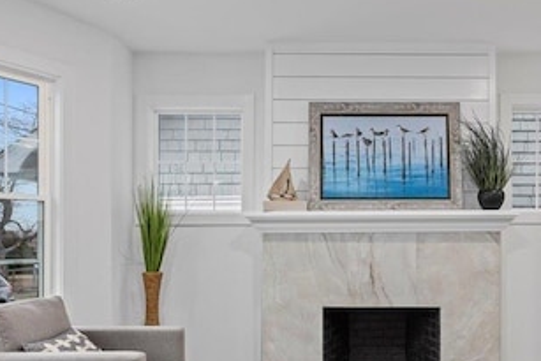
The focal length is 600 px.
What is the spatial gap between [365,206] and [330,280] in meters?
0.62

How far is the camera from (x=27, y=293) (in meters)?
4.14

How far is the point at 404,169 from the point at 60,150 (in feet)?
7.72

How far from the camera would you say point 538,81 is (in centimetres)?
455

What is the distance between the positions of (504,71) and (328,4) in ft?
5.44

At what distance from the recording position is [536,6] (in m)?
3.71

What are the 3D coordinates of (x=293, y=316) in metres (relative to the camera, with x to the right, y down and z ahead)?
(0.17, 0.96, 4.19)

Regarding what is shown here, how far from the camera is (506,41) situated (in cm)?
436

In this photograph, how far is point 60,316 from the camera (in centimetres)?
348

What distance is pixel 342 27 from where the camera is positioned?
4.25m

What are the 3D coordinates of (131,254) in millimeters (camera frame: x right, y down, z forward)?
(-1044, 585, 4802)

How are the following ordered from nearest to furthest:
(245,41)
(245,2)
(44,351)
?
(44,351), (245,2), (245,41)

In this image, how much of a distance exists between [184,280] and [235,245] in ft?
1.58

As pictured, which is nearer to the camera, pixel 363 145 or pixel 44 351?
pixel 44 351

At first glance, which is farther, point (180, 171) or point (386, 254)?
point (180, 171)

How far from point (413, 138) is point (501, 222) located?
909mm

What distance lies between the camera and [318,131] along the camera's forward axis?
4.51 meters

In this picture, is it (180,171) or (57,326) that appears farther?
(180,171)

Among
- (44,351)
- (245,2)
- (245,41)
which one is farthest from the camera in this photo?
(245,41)

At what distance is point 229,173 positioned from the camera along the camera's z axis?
16.1 feet

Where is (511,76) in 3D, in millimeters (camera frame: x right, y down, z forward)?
(1905, -825, 4592)

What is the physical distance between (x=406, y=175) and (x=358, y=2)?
1.27 metres

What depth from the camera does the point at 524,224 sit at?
4.44 metres
